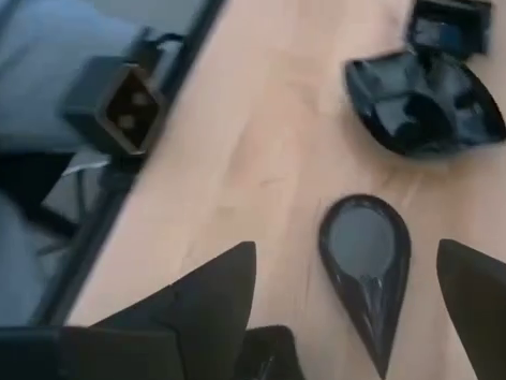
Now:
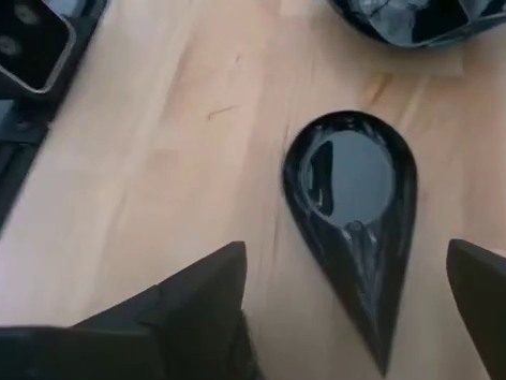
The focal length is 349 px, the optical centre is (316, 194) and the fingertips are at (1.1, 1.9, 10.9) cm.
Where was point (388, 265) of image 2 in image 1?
[389, 306]
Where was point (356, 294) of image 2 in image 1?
[366, 325]
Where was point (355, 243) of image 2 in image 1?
[366, 289]
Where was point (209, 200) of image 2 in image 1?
[261, 249]
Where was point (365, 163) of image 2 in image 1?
[375, 233]
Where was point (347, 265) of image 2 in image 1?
[361, 304]
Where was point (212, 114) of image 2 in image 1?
[264, 182]
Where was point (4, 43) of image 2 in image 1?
[124, 120]
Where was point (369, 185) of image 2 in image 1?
[379, 251]
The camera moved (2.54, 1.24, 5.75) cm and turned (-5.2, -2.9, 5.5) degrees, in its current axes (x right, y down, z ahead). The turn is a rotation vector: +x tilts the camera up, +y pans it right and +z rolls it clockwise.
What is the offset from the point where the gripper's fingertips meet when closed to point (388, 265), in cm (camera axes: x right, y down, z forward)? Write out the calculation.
Same point in image 1: (389, 306)
Lens distortion: small
Corrected for the turn = (389, 306) rotated by (5.2, 2.9, -5.5) degrees = (415, 265)
Shift in x = 415 - 388 = 27 px
Pixels from centre = 415 - 316 = 99 px
Depth = (focal length * move right - pixels from centre * move ahead) / shift = (349 * 2.54 - 99 * 5.75) / 27 = (886.46 - 569.25) / 27 = 317.21 / 27 = 11.7 cm
Right of the camera = (x - centre x) * depth / focal length = (388 - 316) * 11.7 / 349 = 2.4 cm
Down from the camera = (y - centre y) * depth / focal length = (265 - 194) * 11.7 / 349 = 2.4 cm
From the fingertips = (right, down, depth) - fingertips = (2.4, 2.4, 11.7) - (1.1, 1.9, 10.9) = (1.3, 0.5, 0.8) cm
Is that point where the fingertips would close? maybe
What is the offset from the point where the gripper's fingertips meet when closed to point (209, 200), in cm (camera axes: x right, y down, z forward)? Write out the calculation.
Same point in image 1: (261, 249)
Lens distortion: small
Corrected for the turn = (261, 249) rotated by (5.2, 2.9, -5.5) degrees = (283, 221)
Shift in x = 283 - 209 = 74 px
Pixels from centre = 283 - 316 = -33 px
Depth = (focal length * move right - pixels from centre * move ahead) / shift = (349 * 2.54 - (-33) * 5.75) / 74 = (886.46 - (-189.75)) / 74 = 1076.21 / 74 = 14.5 cm
Right of the camera = (x - centre x) * depth / focal length = (209 - 316) * 14.5 / 349 = -4.4 cm
Down from the camera = (y - centre y) * depth / focal length = (200 - 194) * 14.5 / 349 = 0.2 cm
From the fingertips = (right, down, depth) - fingertips = (-4.4, 0.2, 14.5) - (1.1, 1.9, 10.9) = (-5.5, -1.7, 3.6) cm
Is that point where the fingertips would close? no
